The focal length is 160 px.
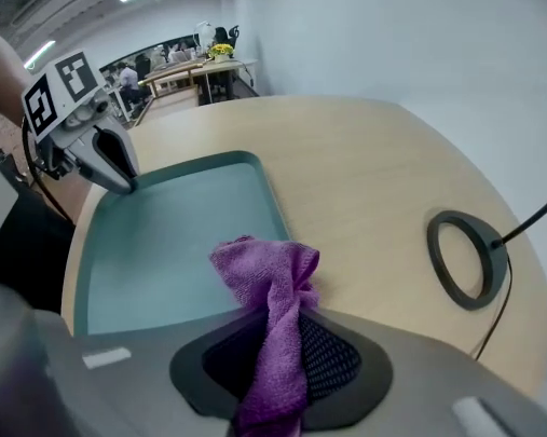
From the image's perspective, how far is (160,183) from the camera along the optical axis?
0.686 ft

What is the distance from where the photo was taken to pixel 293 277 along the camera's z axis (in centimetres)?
11.0

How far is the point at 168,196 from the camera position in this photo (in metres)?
0.195

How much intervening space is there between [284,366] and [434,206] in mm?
274

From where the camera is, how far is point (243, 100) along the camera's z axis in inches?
14.98

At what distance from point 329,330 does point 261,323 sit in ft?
0.137

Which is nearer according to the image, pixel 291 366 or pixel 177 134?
pixel 291 366

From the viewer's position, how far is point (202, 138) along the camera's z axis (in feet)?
0.905

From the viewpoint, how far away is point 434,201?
18.1cm

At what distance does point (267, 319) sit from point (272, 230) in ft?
0.293

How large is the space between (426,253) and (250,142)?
296mm

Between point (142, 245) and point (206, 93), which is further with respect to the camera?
point (206, 93)

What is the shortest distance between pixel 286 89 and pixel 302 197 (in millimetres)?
1522

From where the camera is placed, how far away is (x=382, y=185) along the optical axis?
0.199 m

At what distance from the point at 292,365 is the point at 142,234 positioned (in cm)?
20.0

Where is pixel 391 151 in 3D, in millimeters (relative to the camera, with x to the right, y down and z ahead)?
(218, -130, 251)

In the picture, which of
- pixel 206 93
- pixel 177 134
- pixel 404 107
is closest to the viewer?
pixel 177 134

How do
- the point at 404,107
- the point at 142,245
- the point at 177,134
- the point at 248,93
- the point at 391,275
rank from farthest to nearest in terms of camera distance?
the point at 248,93 → the point at 404,107 → the point at 177,134 → the point at 142,245 → the point at 391,275

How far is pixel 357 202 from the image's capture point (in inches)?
7.17

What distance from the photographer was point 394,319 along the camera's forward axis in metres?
0.109

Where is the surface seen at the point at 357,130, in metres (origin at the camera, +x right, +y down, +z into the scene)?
(0.172, -0.188, 0.293)

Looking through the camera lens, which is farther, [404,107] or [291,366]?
[404,107]

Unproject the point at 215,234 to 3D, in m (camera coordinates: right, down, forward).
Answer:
(-0.060, 0.016, 0.164)
